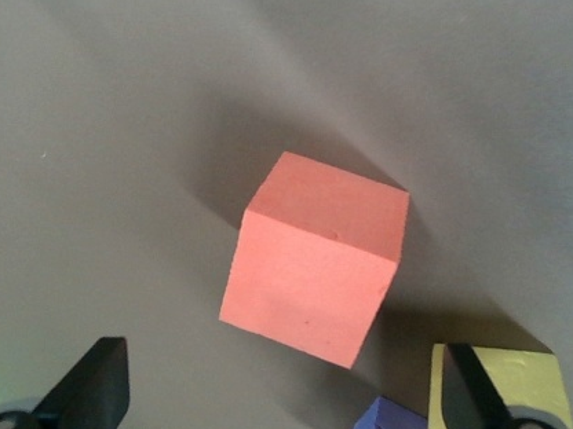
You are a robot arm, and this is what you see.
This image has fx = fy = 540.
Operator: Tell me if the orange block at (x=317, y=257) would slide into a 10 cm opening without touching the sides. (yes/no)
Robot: Yes.
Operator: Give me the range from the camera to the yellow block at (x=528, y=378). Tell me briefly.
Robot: Looks like 26.1 cm.
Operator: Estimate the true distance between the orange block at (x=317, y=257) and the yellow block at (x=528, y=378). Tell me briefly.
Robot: Somewhere around 13.5 cm.
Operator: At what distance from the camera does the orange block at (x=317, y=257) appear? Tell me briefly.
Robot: About 20.7 cm from the camera.
